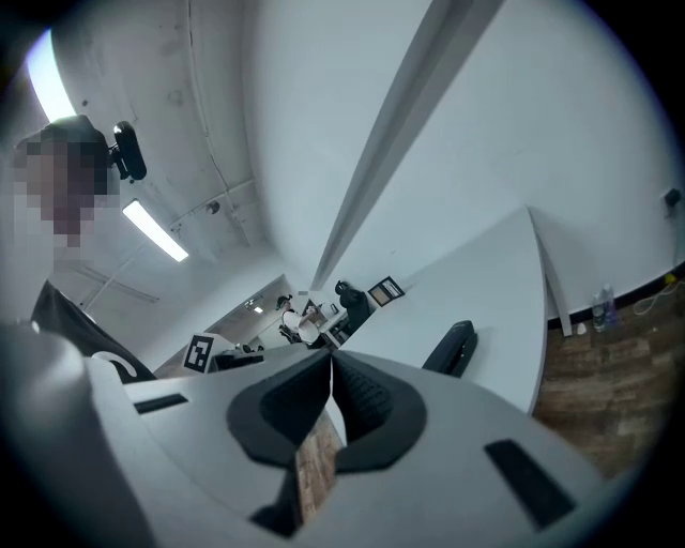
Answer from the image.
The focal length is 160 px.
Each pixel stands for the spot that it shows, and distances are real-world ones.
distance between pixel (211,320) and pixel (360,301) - 2.79 meters
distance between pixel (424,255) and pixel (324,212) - 0.79 meters
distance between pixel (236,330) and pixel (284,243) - 3.24 meters
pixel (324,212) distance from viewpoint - 1.21 meters
